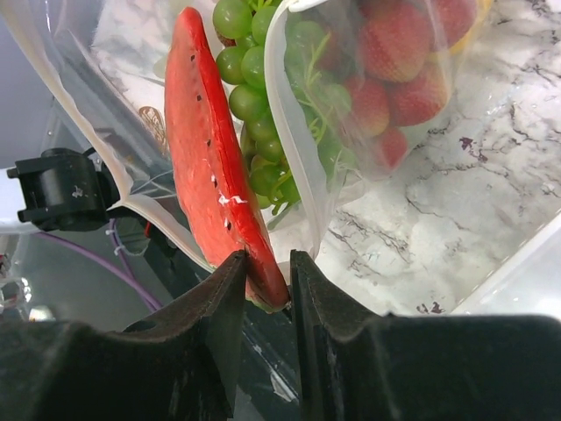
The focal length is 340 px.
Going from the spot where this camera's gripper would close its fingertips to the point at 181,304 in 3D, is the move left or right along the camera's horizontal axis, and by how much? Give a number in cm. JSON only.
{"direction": "left", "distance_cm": 2.0}

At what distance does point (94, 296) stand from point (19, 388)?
2.146 ft

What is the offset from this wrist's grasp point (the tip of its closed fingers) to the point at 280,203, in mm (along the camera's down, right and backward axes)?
(-24, 5, -33)

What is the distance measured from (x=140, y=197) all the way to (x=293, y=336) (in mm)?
256

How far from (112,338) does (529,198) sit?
0.283 m

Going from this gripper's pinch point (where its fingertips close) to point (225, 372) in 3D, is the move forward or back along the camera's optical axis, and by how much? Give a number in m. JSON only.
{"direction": "back", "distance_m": 0.055}

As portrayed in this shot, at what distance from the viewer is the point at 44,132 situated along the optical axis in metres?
0.631

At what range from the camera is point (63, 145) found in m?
0.601

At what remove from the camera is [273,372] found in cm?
38.9

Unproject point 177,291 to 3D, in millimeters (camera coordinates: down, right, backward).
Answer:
(107, -143, -465)

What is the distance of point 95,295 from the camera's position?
1.939 feet

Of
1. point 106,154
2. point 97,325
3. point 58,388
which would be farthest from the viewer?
point 97,325

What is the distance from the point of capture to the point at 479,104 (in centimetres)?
25.3

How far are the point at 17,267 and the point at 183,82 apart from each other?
0.842 metres

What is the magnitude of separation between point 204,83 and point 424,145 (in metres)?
0.196

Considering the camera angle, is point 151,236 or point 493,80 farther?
point 151,236

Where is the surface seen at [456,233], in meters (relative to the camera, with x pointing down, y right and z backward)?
(0.016, 0.138, -0.272)

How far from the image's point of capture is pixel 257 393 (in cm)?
40.5

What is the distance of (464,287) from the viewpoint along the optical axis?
0.272 metres

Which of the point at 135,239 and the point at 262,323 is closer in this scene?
the point at 262,323

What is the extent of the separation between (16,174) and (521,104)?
0.456 metres

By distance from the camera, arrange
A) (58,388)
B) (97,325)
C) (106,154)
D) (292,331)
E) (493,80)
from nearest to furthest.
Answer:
(58,388) → (106,154) → (493,80) → (292,331) → (97,325)

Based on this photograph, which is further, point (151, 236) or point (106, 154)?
point (151, 236)

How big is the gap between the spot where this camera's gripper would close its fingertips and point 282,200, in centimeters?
4.0

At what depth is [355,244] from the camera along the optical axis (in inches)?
12.58

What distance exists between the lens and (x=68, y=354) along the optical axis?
0.032 metres

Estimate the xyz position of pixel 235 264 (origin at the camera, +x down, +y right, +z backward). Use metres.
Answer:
(0.019, -0.017, -0.124)
